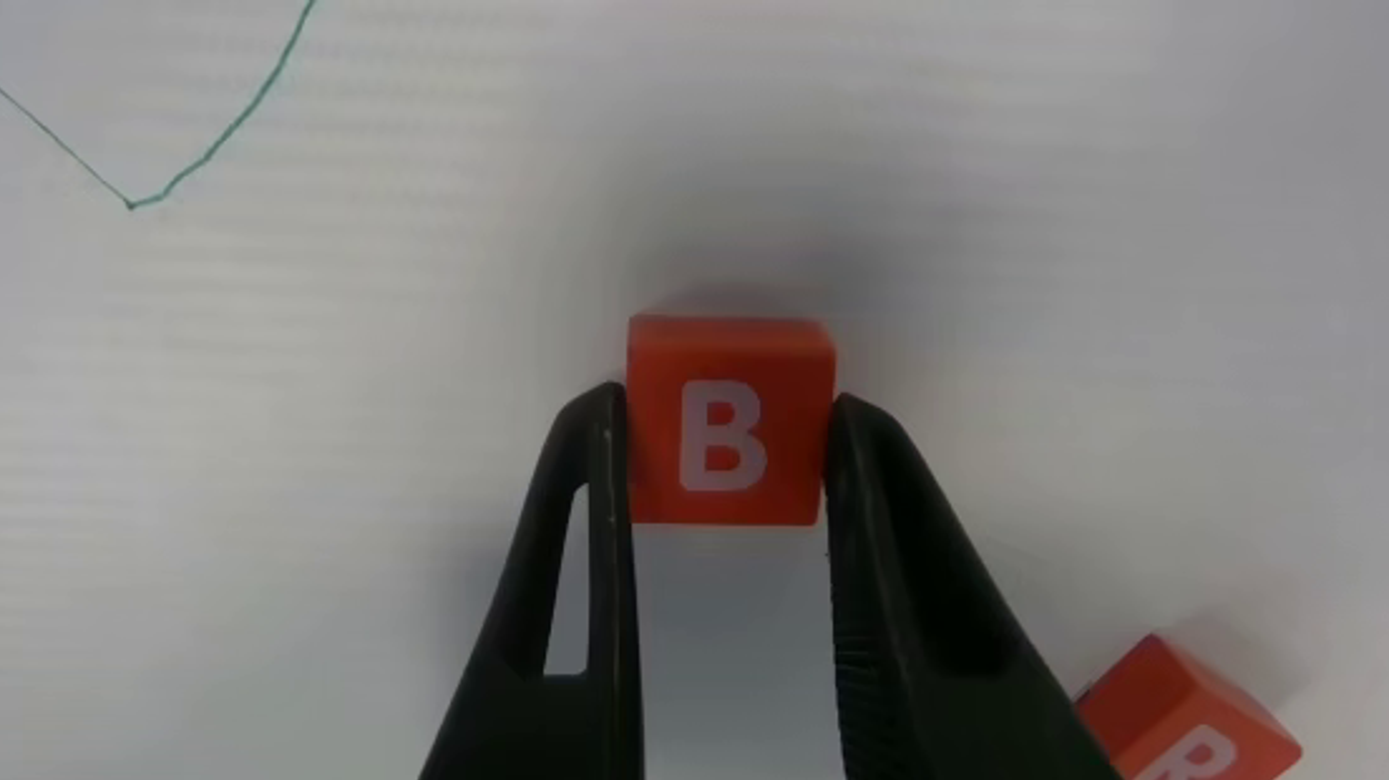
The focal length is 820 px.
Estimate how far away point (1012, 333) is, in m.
0.13
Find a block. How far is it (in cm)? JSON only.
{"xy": [730, 376], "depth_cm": 11.2}
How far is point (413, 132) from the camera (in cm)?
11.7
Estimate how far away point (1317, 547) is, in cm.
14.8
